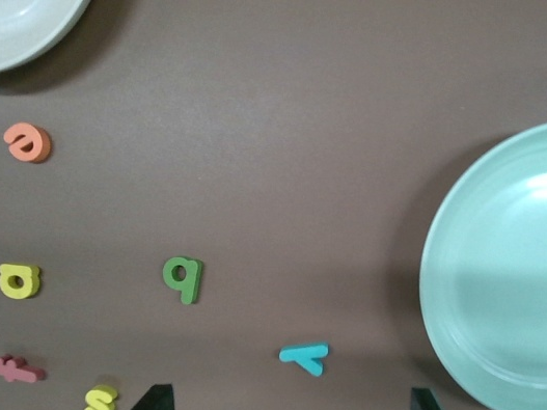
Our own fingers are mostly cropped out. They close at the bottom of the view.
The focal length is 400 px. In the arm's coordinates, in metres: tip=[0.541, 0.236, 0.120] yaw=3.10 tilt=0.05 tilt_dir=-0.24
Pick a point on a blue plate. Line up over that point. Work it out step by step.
Blue plate: at (535, 282)
Spot straight below the gripper: (314, 315)
Gap right in the picture ≈ 0.152 m
Gap up in the picture ≈ 0.025 m
Picture right, in the arm's axes = (cos(yaw), sin(yaw)) = (cos(3.10), sin(3.10)) = (-0.999, 0.042)
Picture up, in the arm's axes = (-sin(yaw), cos(yaw)) = (-0.042, -0.999)
Move = gap right × picture right + gap up × picture up = 0.152 × (-0.999, 0.042) + 0.025 × (-0.042, -0.999) = (-0.153, -0.019) m
New position = tip + move = (0.541, 0.236) + (-0.153, -0.019) = (0.388, 0.217) m
Length of the move = √((-0.153)² + (-0.019)²) = 0.154 m
Lined up already (within 0.02 m)? 0.154 ≥ 0.02, so no
